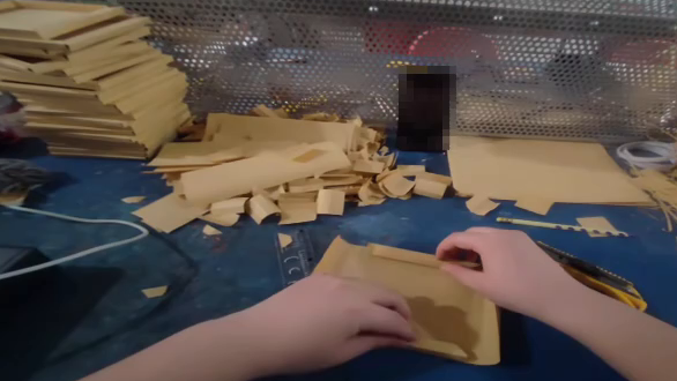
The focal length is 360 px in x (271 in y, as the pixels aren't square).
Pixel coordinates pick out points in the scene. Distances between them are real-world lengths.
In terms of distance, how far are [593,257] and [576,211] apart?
0.280 feet

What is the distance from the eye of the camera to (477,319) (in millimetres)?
316

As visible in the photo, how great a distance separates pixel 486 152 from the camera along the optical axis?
0.527 metres

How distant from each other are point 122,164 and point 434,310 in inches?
19.60

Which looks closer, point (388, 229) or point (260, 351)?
point (260, 351)

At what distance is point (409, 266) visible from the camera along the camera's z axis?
369 mm

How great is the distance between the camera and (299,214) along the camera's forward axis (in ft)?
1.476

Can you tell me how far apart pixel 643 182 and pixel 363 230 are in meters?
0.431

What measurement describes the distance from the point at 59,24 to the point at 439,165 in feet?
1.597

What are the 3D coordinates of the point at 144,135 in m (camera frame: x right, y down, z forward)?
(-0.255, -0.100, 0.545)

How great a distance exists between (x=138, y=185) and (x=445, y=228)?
401 millimetres

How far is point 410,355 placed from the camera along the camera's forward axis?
29.6 cm

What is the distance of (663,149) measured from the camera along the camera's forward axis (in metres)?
0.519

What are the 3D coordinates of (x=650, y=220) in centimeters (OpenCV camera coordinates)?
(39.8, 5.3, 39.8)

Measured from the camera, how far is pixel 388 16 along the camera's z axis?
1.501 ft

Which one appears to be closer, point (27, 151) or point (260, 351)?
point (260, 351)

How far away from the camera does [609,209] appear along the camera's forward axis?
1.379 feet

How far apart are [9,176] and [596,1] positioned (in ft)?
2.552

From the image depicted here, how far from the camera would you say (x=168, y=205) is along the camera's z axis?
1.583 ft

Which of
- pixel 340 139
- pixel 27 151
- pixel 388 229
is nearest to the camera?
pixel 388 229

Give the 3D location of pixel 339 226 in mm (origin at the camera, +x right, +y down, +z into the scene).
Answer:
(4, 56, 434)

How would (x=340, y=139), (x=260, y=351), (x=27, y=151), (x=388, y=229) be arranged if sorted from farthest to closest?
(x=27, y=151), (x=340, y=139), (x=388, y=229), (x=260, y=351)
